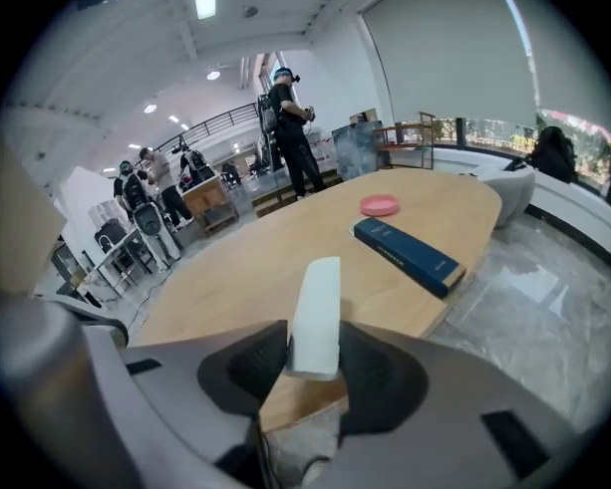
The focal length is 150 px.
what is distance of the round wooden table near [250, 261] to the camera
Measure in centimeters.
29 cm

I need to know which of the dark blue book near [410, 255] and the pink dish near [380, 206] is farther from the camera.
The pink dish

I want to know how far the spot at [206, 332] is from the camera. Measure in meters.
0.18 m

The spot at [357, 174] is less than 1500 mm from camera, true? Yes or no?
No

